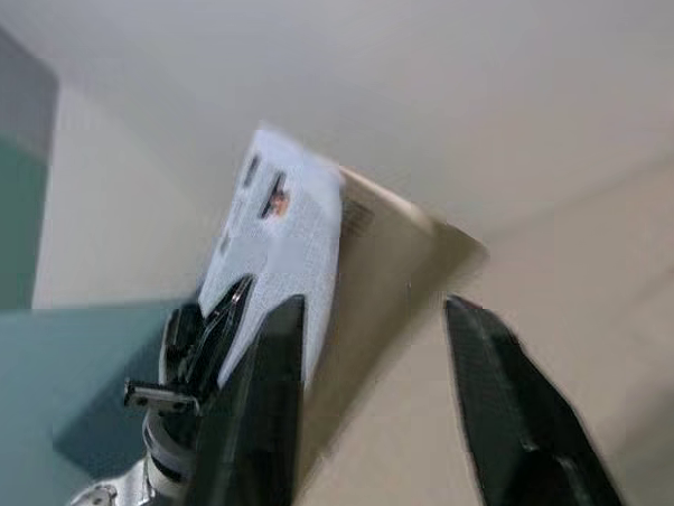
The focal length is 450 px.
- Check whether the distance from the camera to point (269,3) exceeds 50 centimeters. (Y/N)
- Y.
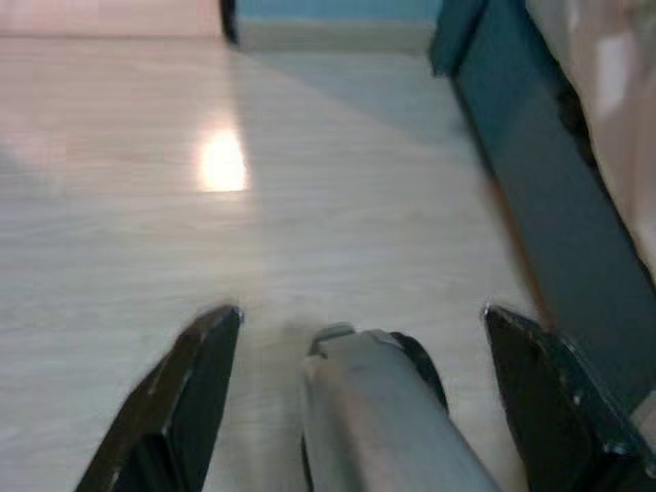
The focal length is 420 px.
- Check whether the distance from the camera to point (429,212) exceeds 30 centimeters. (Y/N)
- Y.
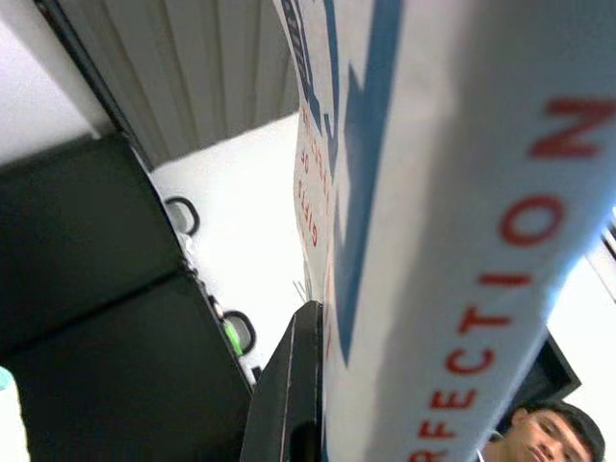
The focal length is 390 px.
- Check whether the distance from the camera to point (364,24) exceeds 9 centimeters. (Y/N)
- N.
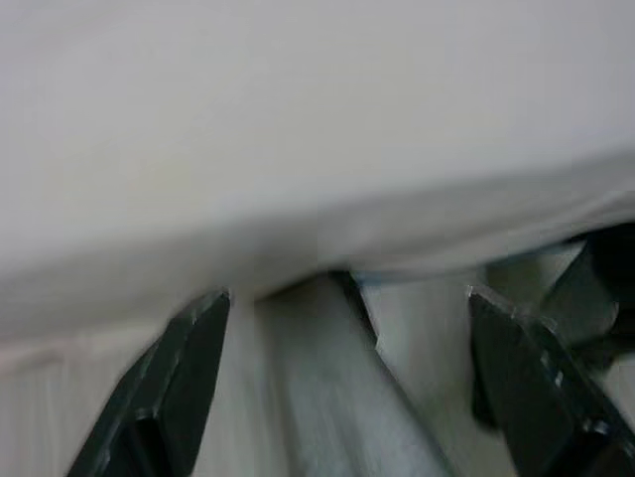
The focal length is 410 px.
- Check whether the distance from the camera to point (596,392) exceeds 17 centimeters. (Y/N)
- N.
